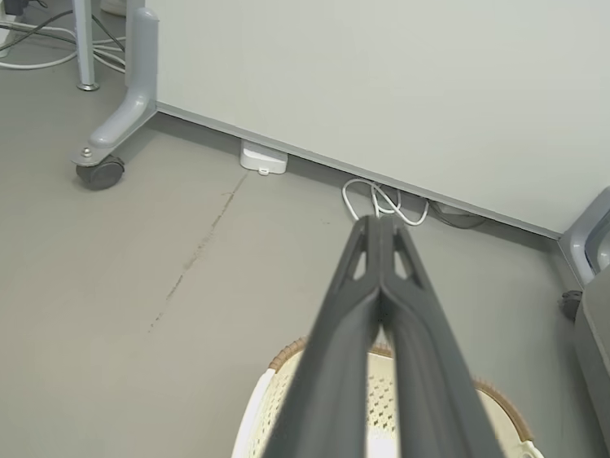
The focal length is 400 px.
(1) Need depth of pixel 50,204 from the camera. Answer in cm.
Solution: Around 67.4 cm.
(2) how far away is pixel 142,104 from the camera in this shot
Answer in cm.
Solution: Estimated at 76.3 cm.
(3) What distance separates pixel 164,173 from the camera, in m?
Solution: 0.776 m, roughly.
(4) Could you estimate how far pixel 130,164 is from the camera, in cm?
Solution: It's 77.1 cm away.
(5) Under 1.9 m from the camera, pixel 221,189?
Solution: Yes
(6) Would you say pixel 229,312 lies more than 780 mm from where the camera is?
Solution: No
